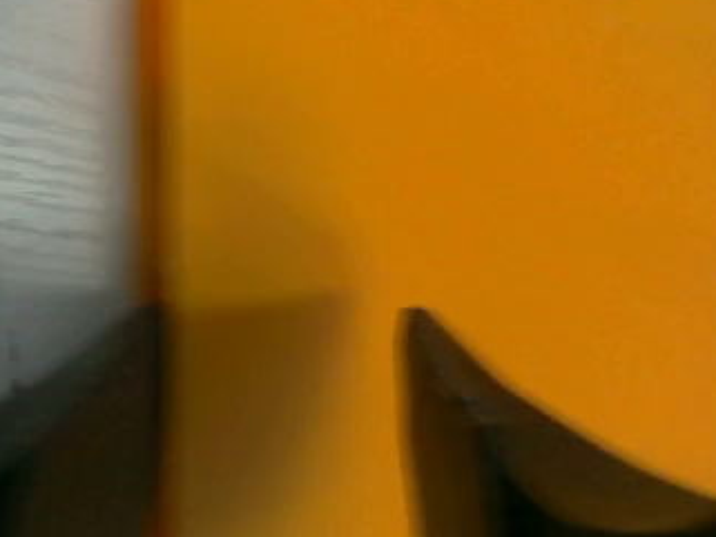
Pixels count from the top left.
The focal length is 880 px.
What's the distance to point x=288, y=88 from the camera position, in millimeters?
roughly 153 mm

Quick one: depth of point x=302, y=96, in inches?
roughly 6.1 in

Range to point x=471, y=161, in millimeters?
roughly 178 mm

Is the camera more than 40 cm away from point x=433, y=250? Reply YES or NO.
NO

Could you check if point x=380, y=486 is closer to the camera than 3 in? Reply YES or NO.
NO

